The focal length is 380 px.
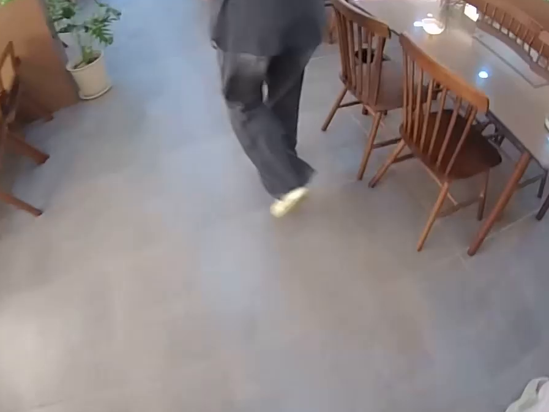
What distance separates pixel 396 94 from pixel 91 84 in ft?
6.329

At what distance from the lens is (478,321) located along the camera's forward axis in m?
1.365

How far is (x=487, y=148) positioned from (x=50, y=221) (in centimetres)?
209.6

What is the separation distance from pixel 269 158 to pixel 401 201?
0.698 meters

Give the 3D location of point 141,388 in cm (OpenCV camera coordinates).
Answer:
(-48.6, 66.6, 120.4)

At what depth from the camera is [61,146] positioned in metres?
1.978

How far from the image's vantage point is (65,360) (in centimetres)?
121.0

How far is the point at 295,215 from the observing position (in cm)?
159.9

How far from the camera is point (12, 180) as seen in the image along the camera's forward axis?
1.867 m

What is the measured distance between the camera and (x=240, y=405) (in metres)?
1.192

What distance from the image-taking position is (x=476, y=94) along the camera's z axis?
38.63 inches

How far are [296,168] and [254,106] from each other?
0.981 ft

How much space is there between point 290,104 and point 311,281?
731 mm

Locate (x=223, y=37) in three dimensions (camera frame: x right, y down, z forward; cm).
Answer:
(-16.0, -55.9, 114.6)

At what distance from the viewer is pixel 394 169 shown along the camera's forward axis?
1863 millimetres

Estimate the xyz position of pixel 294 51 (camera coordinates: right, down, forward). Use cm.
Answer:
(7.3, -54.0, 123.5)

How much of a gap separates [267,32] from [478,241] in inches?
48.76

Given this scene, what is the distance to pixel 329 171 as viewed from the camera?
1802 millimetres
